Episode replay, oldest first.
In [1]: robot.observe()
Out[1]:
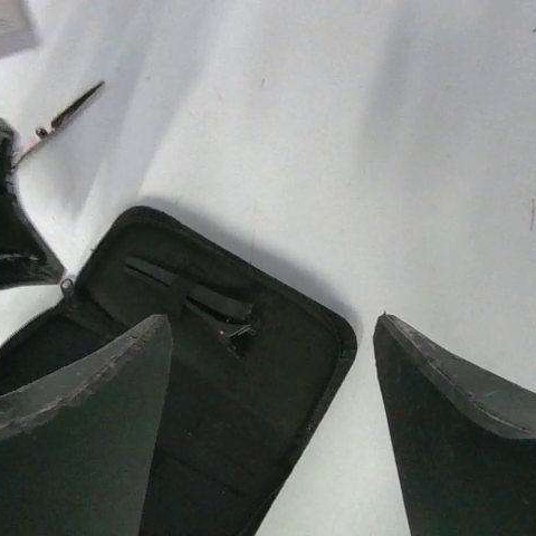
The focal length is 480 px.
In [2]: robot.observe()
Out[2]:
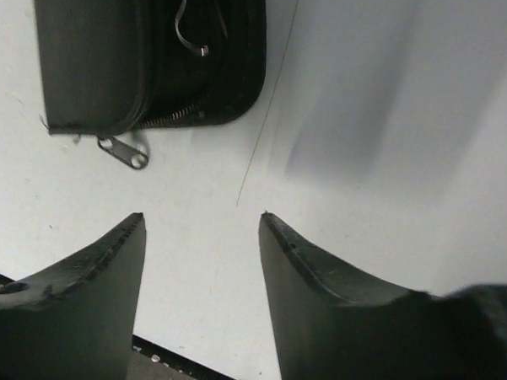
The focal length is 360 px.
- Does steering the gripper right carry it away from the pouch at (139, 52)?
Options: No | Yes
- Yes
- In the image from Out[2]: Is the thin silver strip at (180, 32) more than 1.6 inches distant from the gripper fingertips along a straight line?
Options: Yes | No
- Yes
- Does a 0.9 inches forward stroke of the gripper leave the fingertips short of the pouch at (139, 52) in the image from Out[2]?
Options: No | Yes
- Yes
